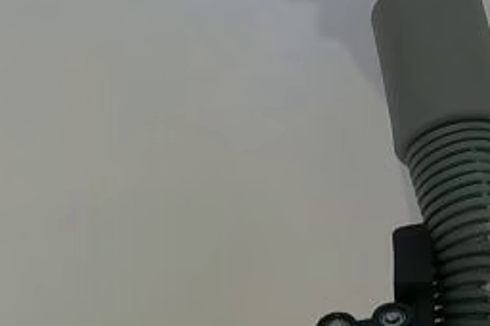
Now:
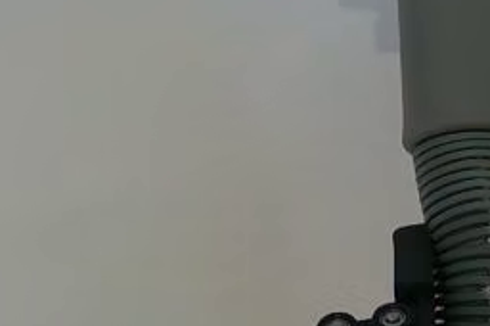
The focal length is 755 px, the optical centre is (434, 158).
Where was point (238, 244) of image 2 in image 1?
[211, 244]
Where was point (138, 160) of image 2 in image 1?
[116, 164]
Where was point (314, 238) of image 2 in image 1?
[282, 240]
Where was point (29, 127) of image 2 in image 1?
[11, 130]
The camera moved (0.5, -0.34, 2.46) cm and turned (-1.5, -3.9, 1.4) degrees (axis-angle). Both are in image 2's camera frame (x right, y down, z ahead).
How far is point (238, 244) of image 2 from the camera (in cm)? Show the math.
In image 1: (211, 244)
Lens distortion: small
Without the rotation = (211, 244) rotated by (1.5, 3.9, -1.4) degrees = (268, 227)
Parallax in x = 268 - 238 = 30 px
Pixels from centre = 268 - 434 = -166 px
Depth = (focal length · move right - pixels from centre · move ahead) / parallax = (755 · 0.5 - (-166) · 2.46) / 30 = (377.5 - (-408.36)) / 30 = 785.86 / 30 = 26.2 cm
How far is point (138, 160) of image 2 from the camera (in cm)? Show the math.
In image 1: (116, 164)
Lens distortion: small
Without the rotation = (116, 164) rotated by (1.5, 3.9, -1.4) degrees = (175, 151)
Parallax in x = 175 - 138 = 37 px
Pixels from centre = 175 - 434 = -259 px
Depth = (focal length · move right - pixels from centre · move ahead) / parallax = (755 · 0.5 - (-259) · 2.46) / 37 = (377.5 - (-637.14)) / 37 = 1014.64 / 37 = 27.4 cm
